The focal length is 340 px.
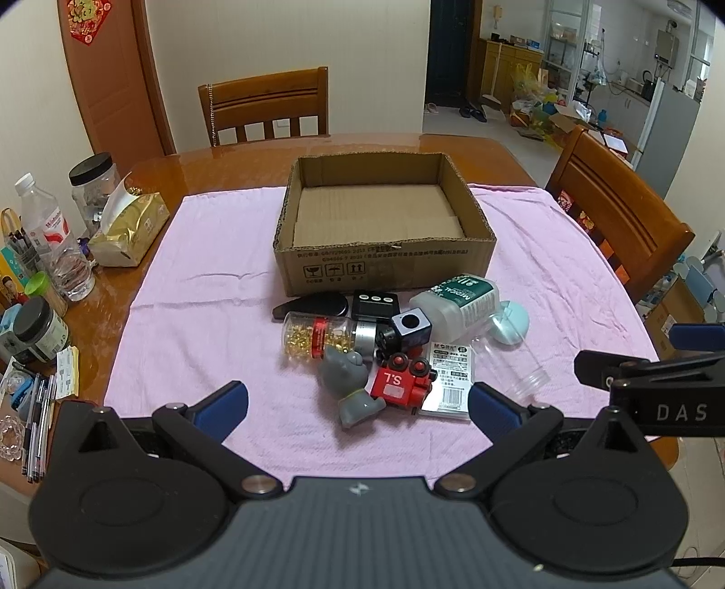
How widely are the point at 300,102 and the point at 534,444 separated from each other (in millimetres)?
1030

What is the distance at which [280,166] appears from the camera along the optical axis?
2.058 ft

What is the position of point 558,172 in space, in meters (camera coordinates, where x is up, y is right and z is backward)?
(0.310, 0.466, -0.642)

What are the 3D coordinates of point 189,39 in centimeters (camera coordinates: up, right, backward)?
(166.2, -105.7, -141.3)

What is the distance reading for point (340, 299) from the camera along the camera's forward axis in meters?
0.390

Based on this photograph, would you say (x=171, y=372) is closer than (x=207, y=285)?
Yes

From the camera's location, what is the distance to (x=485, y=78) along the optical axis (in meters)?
2.917

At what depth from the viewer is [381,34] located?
155.9cm

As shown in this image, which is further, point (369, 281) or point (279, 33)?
point (279, 33)

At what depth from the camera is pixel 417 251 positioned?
1.185ft

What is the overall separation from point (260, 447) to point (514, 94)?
4151mm

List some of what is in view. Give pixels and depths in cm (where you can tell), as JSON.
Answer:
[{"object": "pink cloth", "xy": [204, 308], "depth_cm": 39.3}, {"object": "dark blue cube", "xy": [410, 326], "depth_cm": 33.4}, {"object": "red toy train", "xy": [401, 385], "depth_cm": 29.8}, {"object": "grey figurine", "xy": [351, 385], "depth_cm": 28.7}, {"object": "clear jar", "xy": [517, 362]}, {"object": "card pack", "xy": [450, 378], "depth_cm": 32.4}]

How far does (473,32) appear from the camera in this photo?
106.74 inches

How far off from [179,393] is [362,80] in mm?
2149

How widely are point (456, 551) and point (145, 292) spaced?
19.33 inches

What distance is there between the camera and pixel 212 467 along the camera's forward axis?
6.3cm

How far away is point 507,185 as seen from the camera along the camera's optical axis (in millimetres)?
596

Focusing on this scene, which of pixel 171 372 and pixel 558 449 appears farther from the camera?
pixel 171 372
